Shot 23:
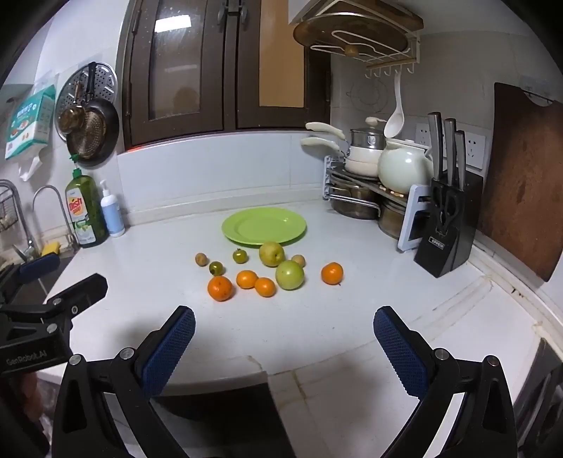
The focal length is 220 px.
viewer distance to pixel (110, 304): 0.31 metres.
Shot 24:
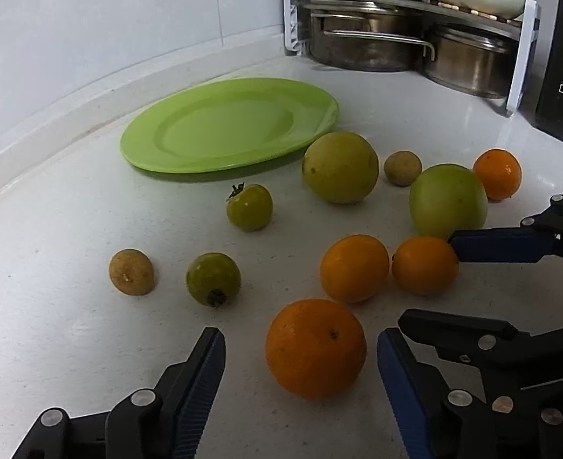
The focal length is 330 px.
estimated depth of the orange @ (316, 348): 0.12 metres.
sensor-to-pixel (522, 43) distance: 0.27 metres.
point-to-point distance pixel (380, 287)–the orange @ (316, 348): 0.06 metres.
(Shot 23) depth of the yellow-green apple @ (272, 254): 0.42 metres.
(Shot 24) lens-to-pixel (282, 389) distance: 0.14 metres.
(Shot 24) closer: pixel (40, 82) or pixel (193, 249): Pixel (193, 249).
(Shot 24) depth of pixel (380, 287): 0.16 metres.
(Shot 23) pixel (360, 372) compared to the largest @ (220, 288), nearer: Pixel (360, 372).
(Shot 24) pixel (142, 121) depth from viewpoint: 0.33 metres.
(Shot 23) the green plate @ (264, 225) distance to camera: 0.60 metres.
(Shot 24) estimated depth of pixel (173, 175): 0.28 metres.
